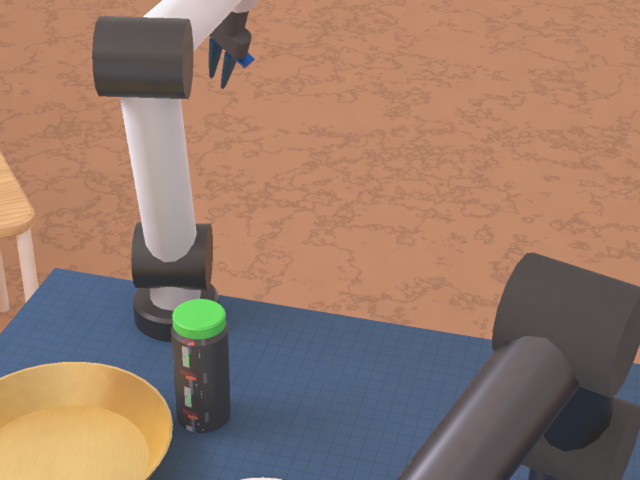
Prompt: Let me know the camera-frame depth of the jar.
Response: The jar has a depth from the camera of 1.195 m.

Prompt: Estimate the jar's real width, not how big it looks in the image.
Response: Edge to edge, the jar spans 0.059 m.

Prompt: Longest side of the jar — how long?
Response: The longest visible dimension of the jar is 0.150 m.

